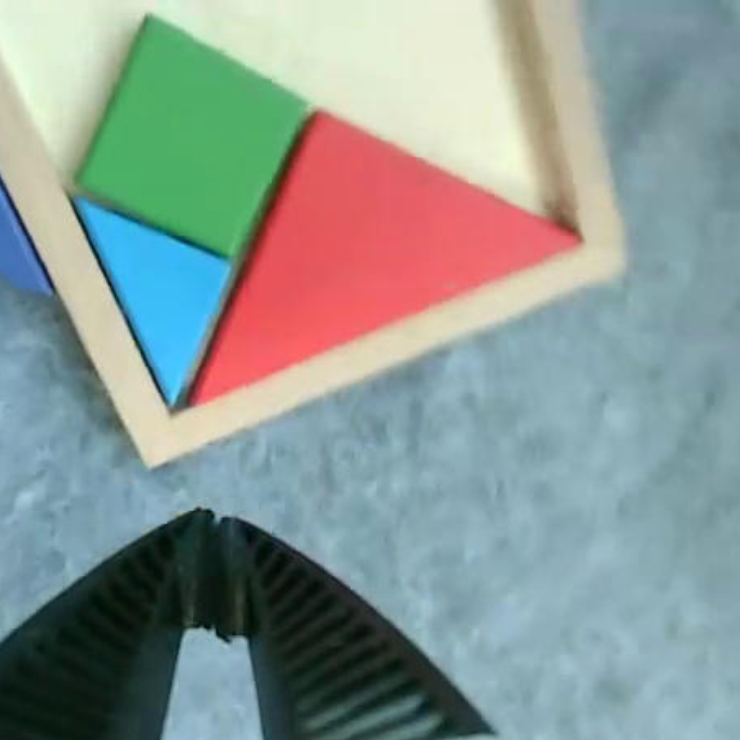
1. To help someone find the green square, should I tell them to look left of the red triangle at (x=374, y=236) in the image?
Yes.
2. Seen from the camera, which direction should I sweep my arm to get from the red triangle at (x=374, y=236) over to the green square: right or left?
Left.
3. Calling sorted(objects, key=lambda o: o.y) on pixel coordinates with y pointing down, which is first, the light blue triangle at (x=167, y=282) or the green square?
The green square.
